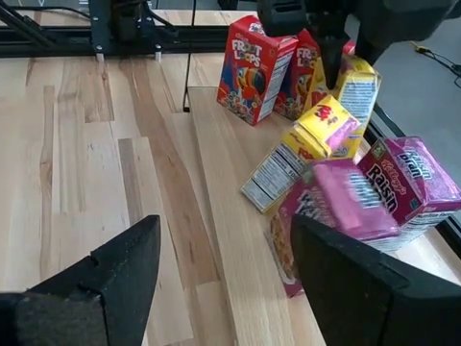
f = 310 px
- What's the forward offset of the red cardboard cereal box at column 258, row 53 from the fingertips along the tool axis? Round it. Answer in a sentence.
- The forward offset of the red cardboard cereal box at column 258, row 53 from the gripper's fingertips along the approach axis is 12 in.
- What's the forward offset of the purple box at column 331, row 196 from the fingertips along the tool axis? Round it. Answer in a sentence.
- The forward offset of the purple box at column 331, row 196 from the gripper's fingertips along the approach axis is 4 in.
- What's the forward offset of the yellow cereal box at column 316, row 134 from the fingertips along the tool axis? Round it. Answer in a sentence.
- The forward offset of the yellow cereal box at column 316, row 134 from the gripper's fingertips along the approach axis is 6 in.
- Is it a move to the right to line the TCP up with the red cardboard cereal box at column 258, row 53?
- yes
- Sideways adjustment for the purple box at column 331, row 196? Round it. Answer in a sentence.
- The off-center distance of the purple box at column 331, row 196 from the gripper centerline is 3 in right.
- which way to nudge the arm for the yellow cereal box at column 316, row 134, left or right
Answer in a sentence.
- In this image, the yellow cereal box at column 316, row 134 sits on the gripper's right.
